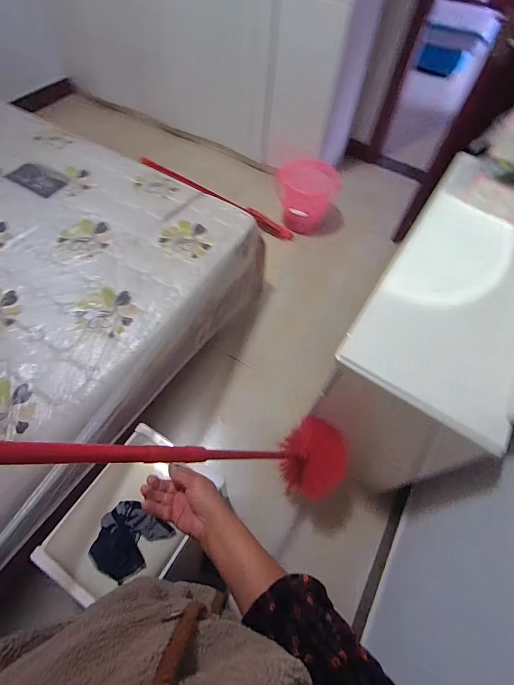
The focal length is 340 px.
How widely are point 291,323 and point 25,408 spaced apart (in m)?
1.61

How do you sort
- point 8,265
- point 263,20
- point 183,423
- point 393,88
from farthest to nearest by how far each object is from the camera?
point 393,88 > point 263,20 > point 183,423 > point 8,265

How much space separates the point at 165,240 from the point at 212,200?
0.29 metres

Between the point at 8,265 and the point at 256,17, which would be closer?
the point at 8,265

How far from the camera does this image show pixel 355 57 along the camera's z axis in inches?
72.73

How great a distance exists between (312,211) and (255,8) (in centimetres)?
100.7

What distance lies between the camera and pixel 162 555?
86.8cm

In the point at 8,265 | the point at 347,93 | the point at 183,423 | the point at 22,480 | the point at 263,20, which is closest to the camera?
the point at 22,480

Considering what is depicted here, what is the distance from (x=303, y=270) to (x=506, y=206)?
3.996 ft

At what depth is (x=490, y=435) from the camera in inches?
30.05

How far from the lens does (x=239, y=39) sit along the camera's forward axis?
6.225ft

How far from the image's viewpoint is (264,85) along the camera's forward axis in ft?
6.41

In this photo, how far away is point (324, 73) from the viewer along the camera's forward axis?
69.96 inches

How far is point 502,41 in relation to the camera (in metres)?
1.33

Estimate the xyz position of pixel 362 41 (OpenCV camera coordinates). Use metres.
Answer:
(0.558, -1.593, 1.821)

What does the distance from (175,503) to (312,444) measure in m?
0.65

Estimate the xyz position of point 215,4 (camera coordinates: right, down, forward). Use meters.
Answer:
(-0.225, -1.840, 1.871)

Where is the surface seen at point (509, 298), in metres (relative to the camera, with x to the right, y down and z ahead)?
(0.710, -0.124, 0.966)

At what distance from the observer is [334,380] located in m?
1.58

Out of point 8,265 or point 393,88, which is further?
point 393,88

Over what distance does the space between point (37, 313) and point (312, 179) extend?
1488 mm

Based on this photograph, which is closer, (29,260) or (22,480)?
(22,480)

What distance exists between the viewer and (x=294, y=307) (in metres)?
2.25
